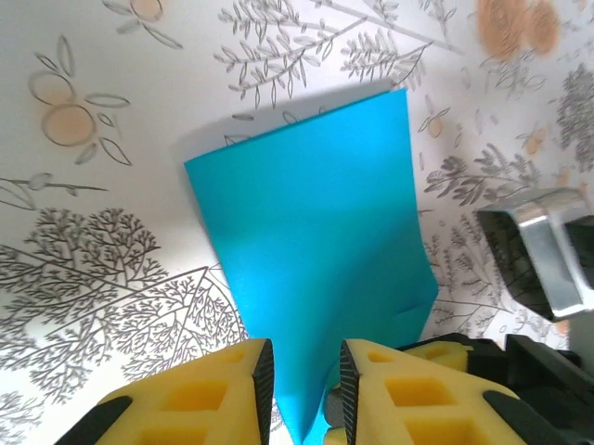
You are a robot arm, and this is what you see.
Let me know the depth of the spot at x=122, y=288.
[a] 4 inches
[b] 7 inches
Answer: a
How far away does the spot at x=181, y=111 sit from the point where this was shot?
[a] 3 inches
[b] 5 inches
Answer: b
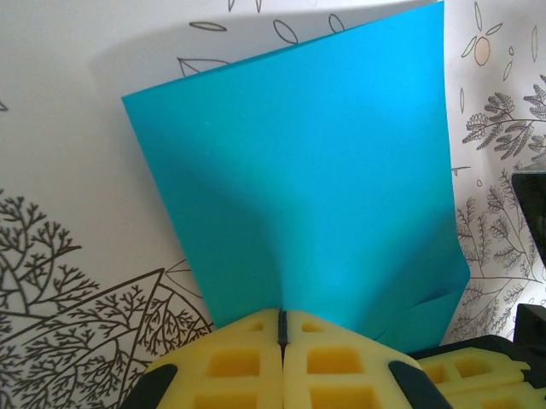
Let me know the depth of the spot at x=421, y=219.
[a] 2 inches
[b] 5 inches
Answer: b
How far away does the spot at x=340, y=383 sit from the point where this was shot?
[a] 1 inch
[b] 2 inches
Answer: b
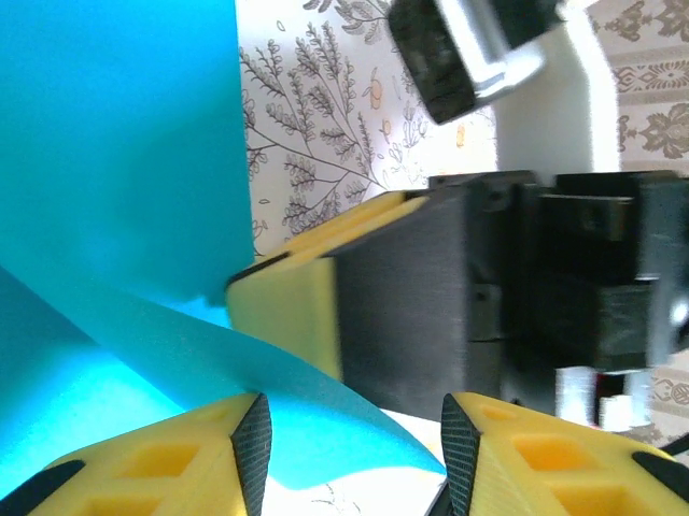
Let me know the depth of the spot at x=352, y=69.
[a] 7 inches
[b] 3 inches
[c] 2 inches
[d] 16 inches
Answer: a
How far away does the spot at x=384, y=260 sit from the point where this was shot?
[a] 4 inches
[b] 6 inches
Answer: a
